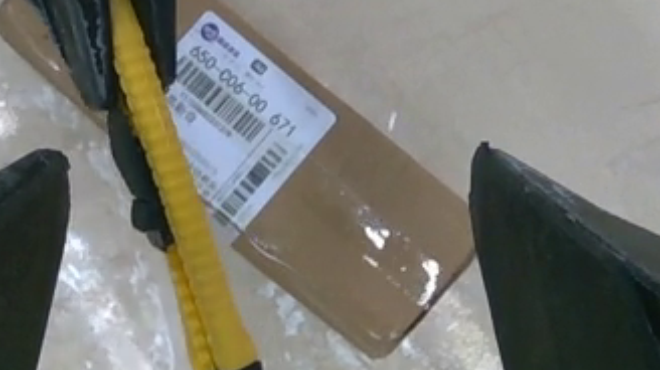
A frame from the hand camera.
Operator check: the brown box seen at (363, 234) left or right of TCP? Right.
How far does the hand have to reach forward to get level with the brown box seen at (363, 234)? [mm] 82 mm.
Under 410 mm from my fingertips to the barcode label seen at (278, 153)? Yes.
